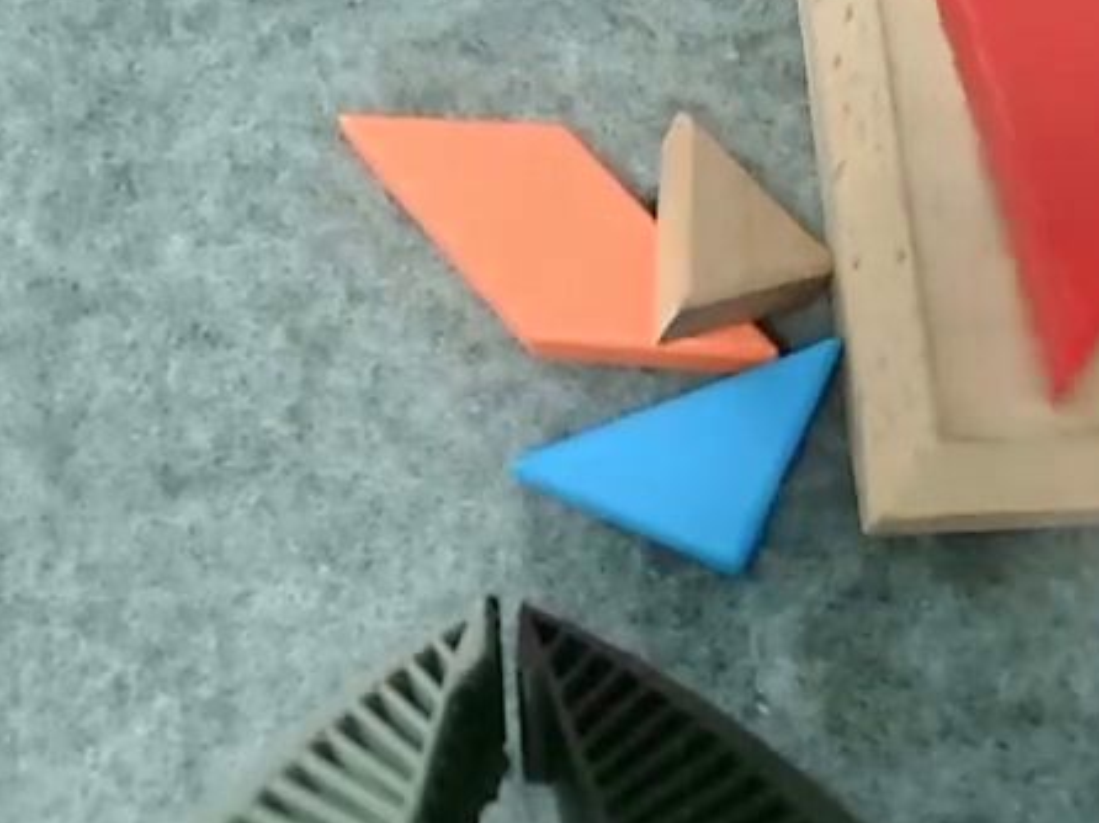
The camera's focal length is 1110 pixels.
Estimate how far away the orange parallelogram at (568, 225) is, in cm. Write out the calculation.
Actual size ≈ 2.6 cm
Edges: (486, 304), (616, 180)
Size in the image = √((616 − 486)² + (304 − 180)²) = 180 px
Depth = focal length × actual size / size in the image = 1110 × 2.6 / 180 = 16.0 cm
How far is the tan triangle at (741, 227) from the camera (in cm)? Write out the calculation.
Actual size ≈ 2.0 cm
Edges: (656, 227), (804, 227)
Size in the image = 804 − 656 = 148 px
Depth = focal length × actual size / size in the image = 1110 × 2.0 / 148 = 15.0 cm
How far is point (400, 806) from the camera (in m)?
0.094
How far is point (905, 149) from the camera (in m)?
0.160
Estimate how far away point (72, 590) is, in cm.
16.1
